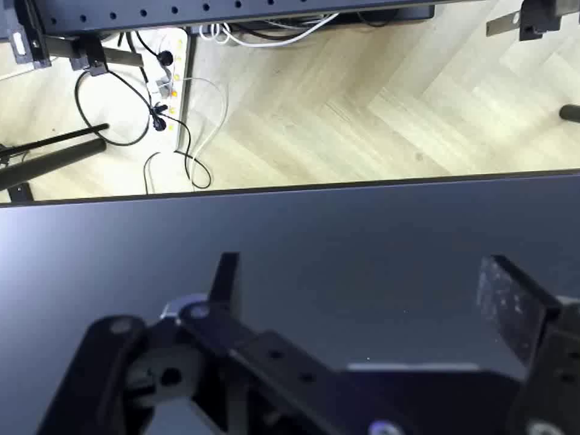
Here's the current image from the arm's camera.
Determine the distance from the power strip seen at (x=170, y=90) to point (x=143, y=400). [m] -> 1.27 m
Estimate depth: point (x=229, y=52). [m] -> 1.25 m
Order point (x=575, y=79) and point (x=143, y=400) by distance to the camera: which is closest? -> point (x=143, y=400)
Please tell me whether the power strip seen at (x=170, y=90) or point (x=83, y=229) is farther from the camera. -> the power strip seen at (x=170, y=90)
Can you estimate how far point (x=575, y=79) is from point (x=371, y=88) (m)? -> 0.54 m
